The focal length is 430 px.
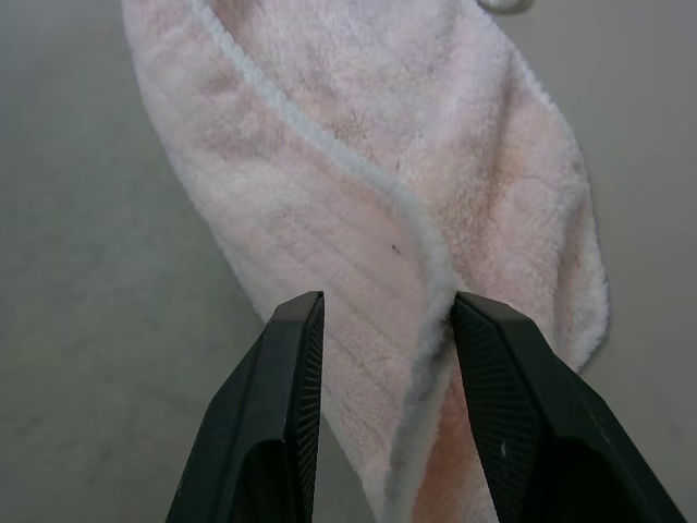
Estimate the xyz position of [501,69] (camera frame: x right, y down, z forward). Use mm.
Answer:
(62, -75, 168)

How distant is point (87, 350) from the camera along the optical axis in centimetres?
14.4

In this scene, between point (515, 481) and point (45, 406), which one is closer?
point (515, 481)

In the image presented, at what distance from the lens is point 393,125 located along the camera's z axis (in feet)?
0.506

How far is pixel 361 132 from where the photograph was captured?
0.151m

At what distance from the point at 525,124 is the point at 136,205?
149 mm

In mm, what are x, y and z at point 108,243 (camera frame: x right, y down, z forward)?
(-87, -6, 158)

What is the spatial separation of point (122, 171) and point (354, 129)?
0.302 feet

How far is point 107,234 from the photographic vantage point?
160 millimetres

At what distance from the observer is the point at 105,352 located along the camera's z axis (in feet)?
0.472

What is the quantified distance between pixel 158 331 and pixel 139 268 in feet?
0.082

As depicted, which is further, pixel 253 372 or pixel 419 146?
pixel 419 146

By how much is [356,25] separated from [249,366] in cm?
15.6

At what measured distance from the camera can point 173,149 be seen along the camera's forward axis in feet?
0.522

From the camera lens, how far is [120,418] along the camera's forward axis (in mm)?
136

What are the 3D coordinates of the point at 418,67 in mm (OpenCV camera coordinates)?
(29, -76, 169)

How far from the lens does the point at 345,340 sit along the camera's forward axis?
0.119 meters

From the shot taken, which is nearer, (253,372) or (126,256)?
(253,372)

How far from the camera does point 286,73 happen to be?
16.1 centimetres

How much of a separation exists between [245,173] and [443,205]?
0.221 ft

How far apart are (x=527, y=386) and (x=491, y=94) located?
5.08 inches
